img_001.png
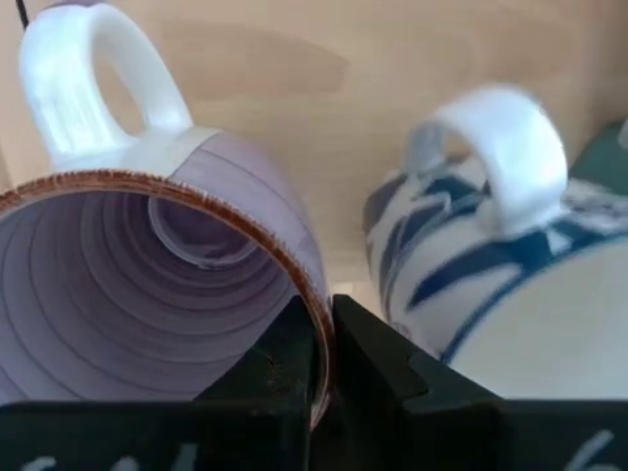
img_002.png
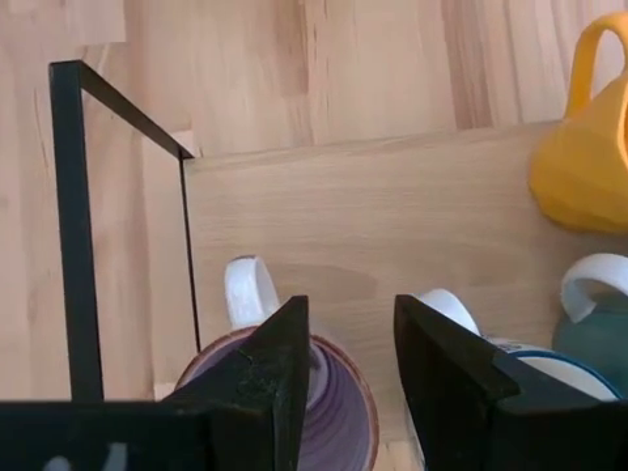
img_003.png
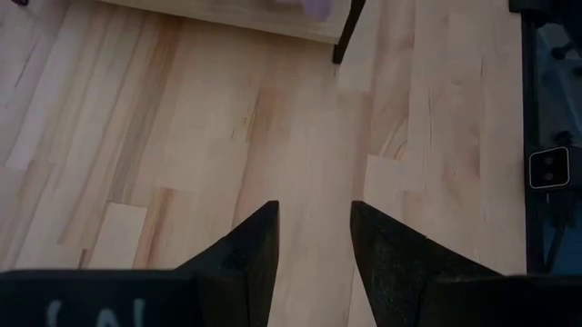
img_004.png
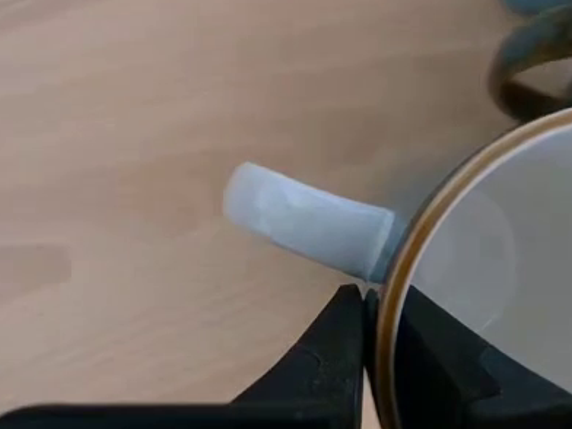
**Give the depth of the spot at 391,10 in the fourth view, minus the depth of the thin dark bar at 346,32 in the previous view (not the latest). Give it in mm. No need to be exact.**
-108

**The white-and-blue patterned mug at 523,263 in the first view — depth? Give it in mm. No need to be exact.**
97

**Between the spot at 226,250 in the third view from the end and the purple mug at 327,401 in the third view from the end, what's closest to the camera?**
purple mug at 327,401 in the third view from the end

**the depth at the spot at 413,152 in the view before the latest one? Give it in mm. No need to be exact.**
354

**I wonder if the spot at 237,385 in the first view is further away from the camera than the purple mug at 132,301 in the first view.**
No

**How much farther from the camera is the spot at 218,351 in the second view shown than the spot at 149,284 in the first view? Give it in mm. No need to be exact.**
29

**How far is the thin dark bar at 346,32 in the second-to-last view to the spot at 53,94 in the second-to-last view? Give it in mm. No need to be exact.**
342

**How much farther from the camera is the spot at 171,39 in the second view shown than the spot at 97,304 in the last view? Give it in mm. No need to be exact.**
138

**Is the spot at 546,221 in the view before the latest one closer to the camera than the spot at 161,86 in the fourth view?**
No

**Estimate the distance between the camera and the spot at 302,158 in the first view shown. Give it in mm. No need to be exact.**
183

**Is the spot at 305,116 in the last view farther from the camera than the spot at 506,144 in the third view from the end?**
No

